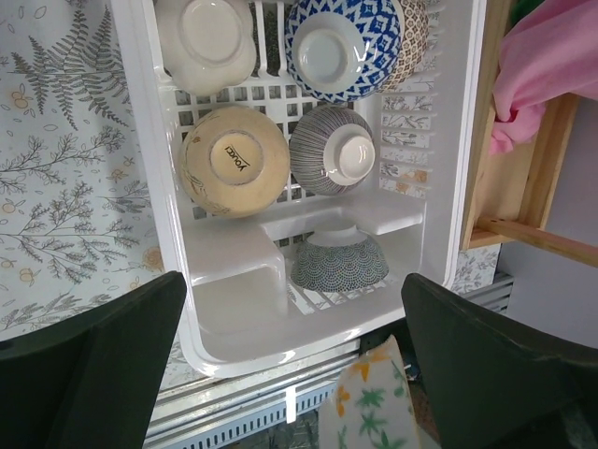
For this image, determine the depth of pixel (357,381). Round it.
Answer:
Approximately 10 in
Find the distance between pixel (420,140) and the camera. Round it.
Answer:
Approximately 16 in
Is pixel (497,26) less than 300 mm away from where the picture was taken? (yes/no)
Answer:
No
